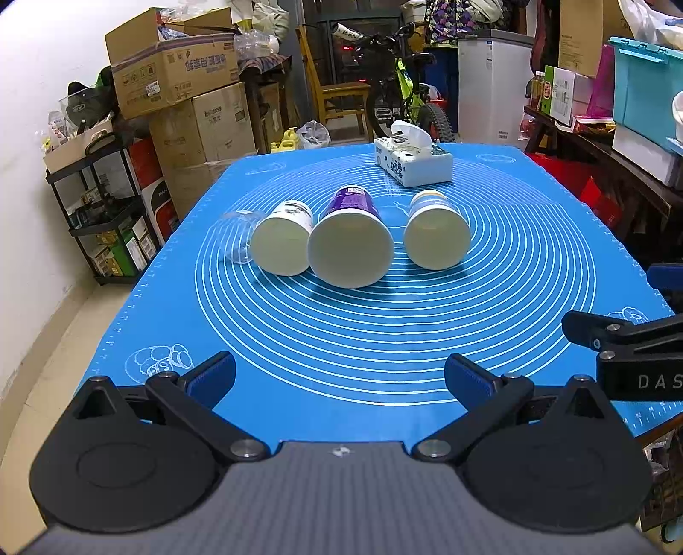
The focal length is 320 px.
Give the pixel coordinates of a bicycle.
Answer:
[406,94]

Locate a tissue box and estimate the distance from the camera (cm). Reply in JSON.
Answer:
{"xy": [413, 162], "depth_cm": 45.3}

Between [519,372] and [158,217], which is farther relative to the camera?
[158,217]

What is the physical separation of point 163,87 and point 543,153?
4.900 feet

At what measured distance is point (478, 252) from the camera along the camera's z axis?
341 millimetres

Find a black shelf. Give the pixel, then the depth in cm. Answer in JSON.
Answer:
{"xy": [107, 205], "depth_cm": 85.0}

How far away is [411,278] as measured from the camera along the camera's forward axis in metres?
0.317

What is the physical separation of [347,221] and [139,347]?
0.243 m

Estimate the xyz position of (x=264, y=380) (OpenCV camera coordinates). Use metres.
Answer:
(-0.063, 0.080, 0.240)

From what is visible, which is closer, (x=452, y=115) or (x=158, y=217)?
(x=158, y=217)

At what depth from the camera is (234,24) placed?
144.4cm

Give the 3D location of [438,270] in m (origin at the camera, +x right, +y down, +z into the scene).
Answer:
(0.100, -0.010, 0.323)

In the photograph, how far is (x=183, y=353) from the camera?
26.5 cm

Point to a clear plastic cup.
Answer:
(239, 237)

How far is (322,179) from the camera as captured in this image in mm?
539

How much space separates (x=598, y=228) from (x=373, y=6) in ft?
10.358

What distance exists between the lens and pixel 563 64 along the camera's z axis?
78.1 cm

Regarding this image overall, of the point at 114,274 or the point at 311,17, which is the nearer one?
the point at 114,274

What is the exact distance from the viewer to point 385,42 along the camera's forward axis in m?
1.242

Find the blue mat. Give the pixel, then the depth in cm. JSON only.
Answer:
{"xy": [342, 333], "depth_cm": 27.2}

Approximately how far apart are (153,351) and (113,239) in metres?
1.013

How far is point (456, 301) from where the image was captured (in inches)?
11.32
